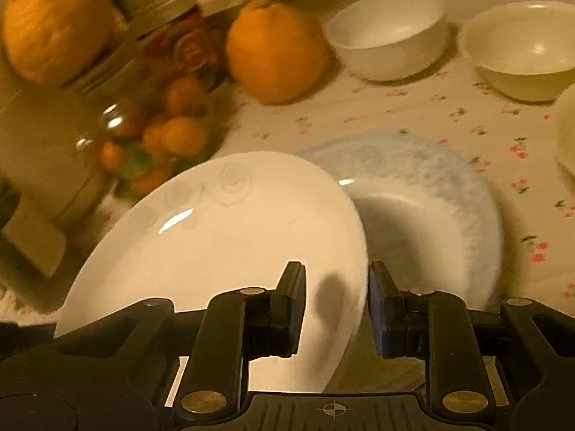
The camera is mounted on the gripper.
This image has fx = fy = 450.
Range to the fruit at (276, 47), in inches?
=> 14.8 in
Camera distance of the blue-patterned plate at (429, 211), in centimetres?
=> 24.5 cm
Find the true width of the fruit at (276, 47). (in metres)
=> 0.095 m
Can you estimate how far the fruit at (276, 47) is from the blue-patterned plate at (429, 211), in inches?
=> 8.3 in
